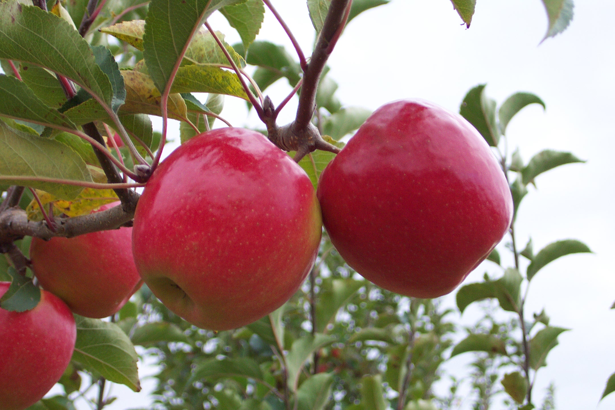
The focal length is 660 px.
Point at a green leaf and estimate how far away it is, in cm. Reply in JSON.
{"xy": [106, 351], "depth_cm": 34.6}
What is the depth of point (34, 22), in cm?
23.3
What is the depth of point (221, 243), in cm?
22.0
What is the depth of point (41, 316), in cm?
30.7
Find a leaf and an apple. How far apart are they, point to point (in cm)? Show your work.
Leaf: pixel (72, 205), depth ~ 30.3 cm
Apple: pixel (226, 229), depth ~ 22.1 cm
Offset across the image ~ 8.2 cm
Depth offset = 30.3 - 22.1 = 8.2 cm
Distance = sqrt(offset across the image**2 + depth offset**2) = sqrt(8.2**2 + 8.2**2) = 11.6 cm
